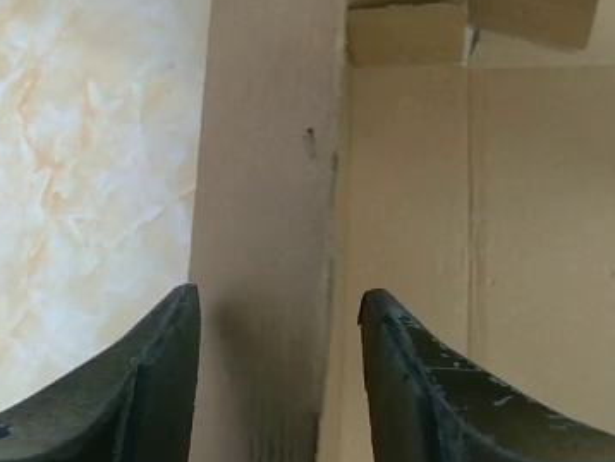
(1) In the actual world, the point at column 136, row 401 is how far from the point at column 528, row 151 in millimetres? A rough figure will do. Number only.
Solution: 285
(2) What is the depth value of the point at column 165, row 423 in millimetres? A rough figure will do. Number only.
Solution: 110
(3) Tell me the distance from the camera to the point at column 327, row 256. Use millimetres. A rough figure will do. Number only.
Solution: 139
